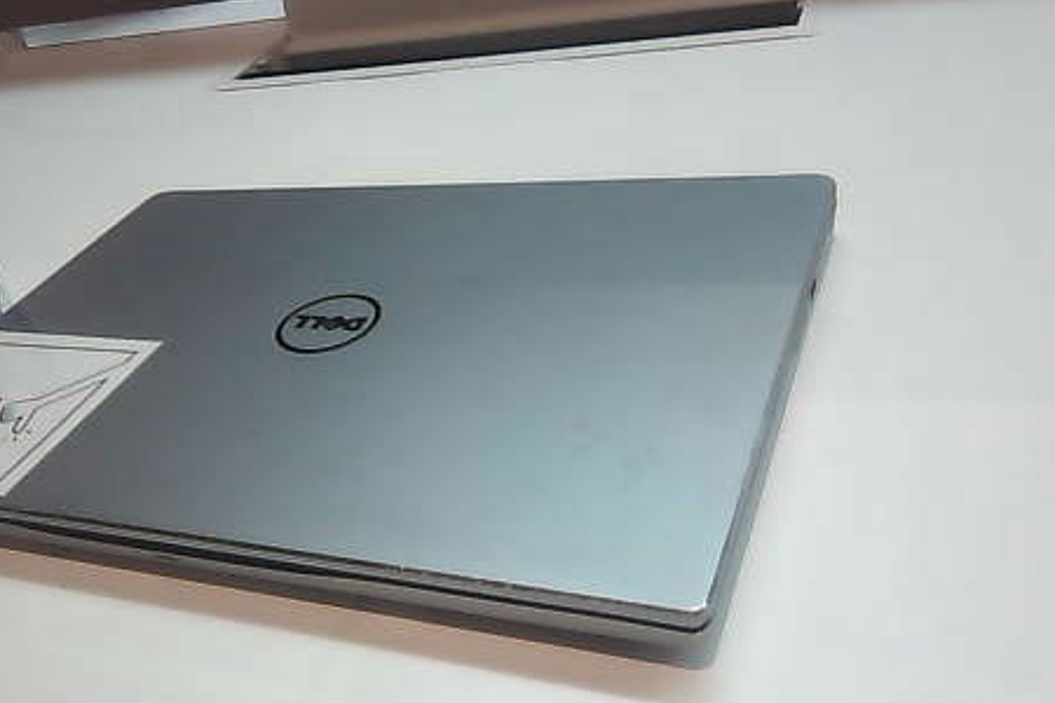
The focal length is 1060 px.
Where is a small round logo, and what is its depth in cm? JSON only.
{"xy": [327, 324], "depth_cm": 39.2}
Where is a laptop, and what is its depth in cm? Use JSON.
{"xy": [479, 406], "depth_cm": 32.9}
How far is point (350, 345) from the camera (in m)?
0.38
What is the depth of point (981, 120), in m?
0.45
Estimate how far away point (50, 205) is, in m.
0.62
